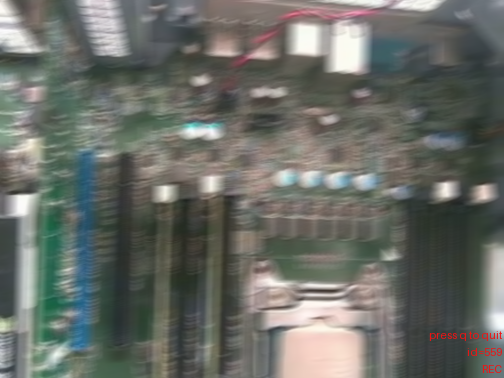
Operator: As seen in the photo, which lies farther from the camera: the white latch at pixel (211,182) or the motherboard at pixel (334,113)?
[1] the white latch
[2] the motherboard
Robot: [2]
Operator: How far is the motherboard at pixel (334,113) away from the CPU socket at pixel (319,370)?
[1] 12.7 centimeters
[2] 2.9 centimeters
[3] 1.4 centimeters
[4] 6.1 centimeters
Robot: [1]
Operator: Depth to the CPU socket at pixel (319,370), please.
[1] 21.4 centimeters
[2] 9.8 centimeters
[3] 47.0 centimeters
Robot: [1]
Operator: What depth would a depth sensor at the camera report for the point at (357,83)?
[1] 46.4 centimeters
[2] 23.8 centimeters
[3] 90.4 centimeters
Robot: [2]
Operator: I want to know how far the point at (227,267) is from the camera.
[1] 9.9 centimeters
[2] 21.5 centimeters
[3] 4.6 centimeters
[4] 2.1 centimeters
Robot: [2]
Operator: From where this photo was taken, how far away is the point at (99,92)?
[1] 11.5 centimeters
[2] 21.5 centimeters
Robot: [2]
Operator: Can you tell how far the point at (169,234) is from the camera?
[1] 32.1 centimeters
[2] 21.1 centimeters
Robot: [2]
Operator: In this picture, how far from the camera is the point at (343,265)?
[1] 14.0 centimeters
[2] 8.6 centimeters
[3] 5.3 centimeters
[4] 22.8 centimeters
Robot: [4]
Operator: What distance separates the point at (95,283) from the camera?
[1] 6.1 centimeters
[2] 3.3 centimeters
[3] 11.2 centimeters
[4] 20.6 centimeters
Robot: [4]
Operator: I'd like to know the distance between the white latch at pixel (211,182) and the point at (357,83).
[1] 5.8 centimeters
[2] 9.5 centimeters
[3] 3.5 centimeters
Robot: [2]
